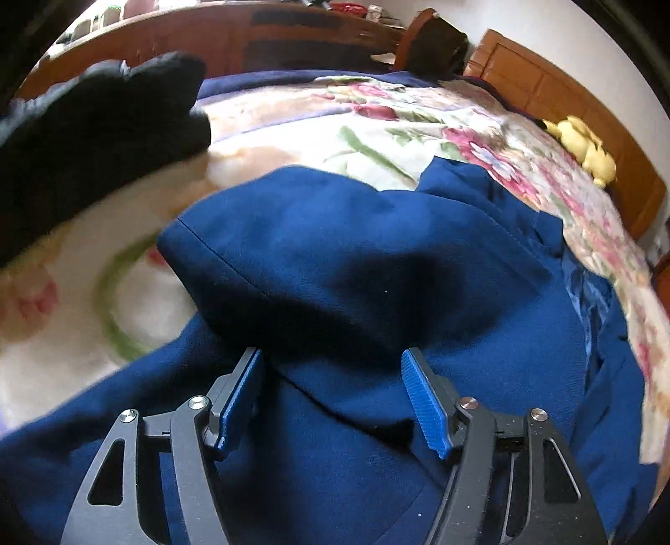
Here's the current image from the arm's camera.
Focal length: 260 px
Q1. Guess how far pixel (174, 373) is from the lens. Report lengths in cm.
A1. Close to 8.8 cm.

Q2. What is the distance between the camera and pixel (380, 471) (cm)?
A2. Its depth is about 8.2 cm.

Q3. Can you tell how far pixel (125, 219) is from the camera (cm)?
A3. 13.4 cm from the camera.

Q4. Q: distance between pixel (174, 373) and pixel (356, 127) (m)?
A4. ~0.304 m

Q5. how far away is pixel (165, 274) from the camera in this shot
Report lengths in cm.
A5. 12.2 cm or so.

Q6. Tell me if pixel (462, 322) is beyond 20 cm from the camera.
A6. No

